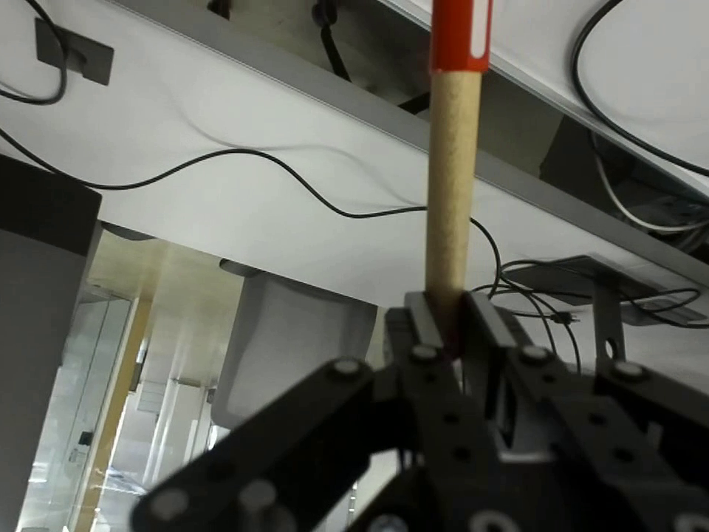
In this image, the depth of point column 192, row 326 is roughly 594cm.
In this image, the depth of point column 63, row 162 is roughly 85cm.
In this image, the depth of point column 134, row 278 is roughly 479cm.
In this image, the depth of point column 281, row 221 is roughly 94cm.
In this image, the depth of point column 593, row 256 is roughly 86cm.
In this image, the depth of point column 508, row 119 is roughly 165cm.
